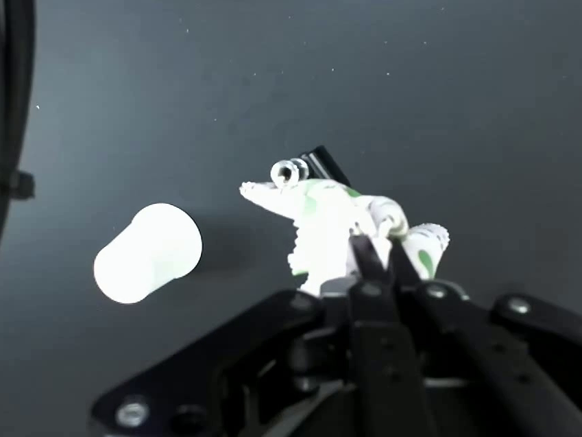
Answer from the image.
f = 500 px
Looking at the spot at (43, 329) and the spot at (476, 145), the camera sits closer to the spot at (476, 145).
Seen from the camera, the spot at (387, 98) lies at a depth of 517 mm.
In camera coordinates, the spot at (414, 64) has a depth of 505 mm.
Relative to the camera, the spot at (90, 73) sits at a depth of 555 mm.
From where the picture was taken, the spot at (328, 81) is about 520 mm away.
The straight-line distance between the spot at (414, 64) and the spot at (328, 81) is 87 mm.
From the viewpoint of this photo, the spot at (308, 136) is 537 mm away.
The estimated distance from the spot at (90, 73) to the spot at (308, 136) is 253 mm.
